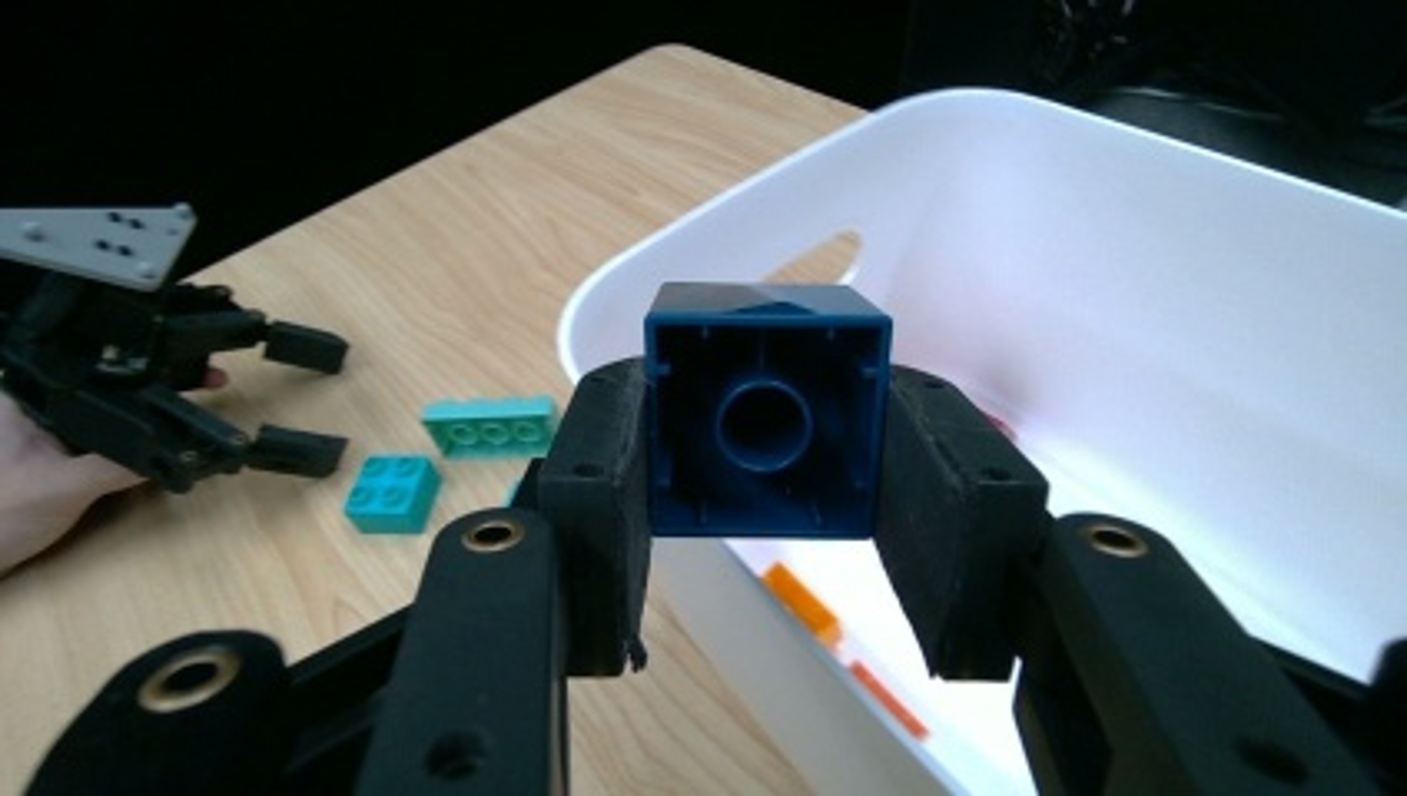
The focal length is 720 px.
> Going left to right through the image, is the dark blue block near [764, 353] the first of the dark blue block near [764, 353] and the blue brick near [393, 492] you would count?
No.
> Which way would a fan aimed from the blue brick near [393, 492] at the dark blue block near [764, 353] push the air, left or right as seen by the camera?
Right.
